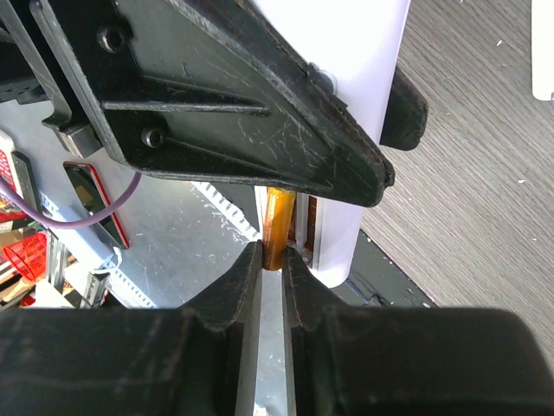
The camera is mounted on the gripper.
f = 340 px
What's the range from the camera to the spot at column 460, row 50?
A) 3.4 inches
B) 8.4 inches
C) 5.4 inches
B) 8.4 inches
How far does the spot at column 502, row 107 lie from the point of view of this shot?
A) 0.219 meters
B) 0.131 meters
A) 0.219 meters
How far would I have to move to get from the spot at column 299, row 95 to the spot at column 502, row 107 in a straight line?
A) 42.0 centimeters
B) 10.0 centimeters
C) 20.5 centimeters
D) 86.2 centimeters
C) 20.5 centimeters
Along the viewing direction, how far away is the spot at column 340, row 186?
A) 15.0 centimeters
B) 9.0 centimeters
B) 9.0 centimeters
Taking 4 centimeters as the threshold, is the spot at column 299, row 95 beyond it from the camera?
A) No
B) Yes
B) Yes
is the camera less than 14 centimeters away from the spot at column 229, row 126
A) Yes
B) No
A) Yes
